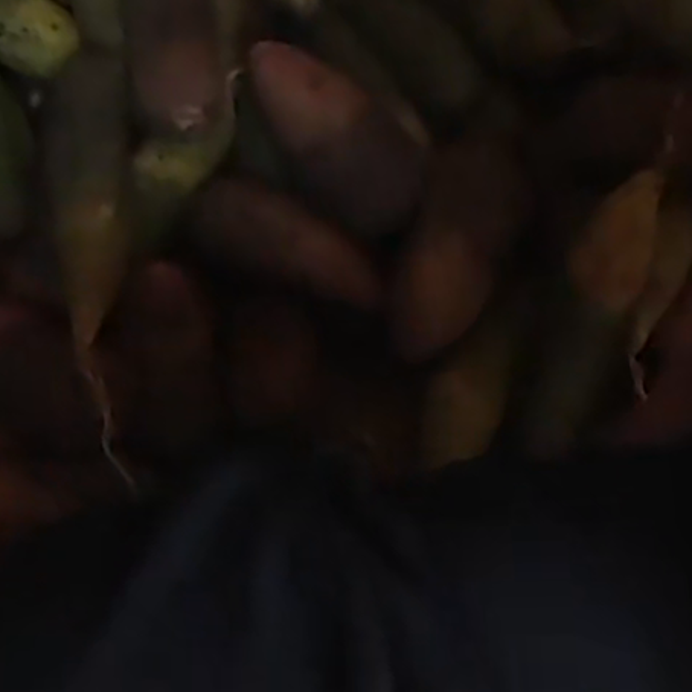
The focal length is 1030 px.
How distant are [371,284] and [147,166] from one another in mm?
178

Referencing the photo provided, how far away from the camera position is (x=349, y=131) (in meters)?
0.71

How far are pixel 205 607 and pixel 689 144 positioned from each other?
0.52 meters

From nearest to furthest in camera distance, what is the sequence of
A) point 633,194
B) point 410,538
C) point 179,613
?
point 179,613 → point 410,538 → point 633,194

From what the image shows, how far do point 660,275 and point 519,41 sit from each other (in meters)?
0.20

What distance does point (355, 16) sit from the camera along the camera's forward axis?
2.733 feet

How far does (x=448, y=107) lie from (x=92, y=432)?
1.132 feet

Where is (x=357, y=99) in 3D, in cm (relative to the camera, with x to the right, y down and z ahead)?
(0.8, -16.4, 70.0)

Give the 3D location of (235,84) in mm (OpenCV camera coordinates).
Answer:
(-83, -197, 794)

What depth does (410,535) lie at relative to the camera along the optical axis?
0.945 ft

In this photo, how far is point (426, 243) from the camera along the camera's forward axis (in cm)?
73.0

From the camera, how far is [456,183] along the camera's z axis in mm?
719

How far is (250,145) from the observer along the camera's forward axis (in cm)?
80.6

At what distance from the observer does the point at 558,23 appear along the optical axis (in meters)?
0.73

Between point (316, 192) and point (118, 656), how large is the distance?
0.51 m

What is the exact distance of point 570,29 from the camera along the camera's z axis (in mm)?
728

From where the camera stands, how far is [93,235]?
2.183ft

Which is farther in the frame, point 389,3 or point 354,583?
point 389,3

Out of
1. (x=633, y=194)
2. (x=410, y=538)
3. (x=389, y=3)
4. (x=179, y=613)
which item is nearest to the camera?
(x=179, y=613)

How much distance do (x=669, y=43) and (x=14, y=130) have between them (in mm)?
464

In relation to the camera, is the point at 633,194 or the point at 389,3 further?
the point at 389,3

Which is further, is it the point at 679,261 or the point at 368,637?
the point at 679,261

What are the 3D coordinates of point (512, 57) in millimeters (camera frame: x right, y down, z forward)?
(120, -207, 751)
